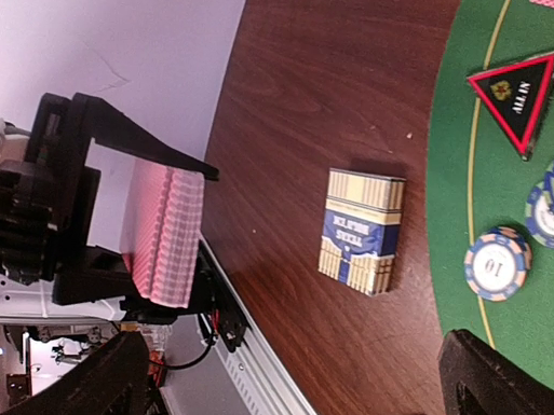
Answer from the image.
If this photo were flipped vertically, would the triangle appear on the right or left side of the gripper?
right
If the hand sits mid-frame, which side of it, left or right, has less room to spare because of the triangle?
right
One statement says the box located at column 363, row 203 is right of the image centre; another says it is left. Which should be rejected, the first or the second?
the second
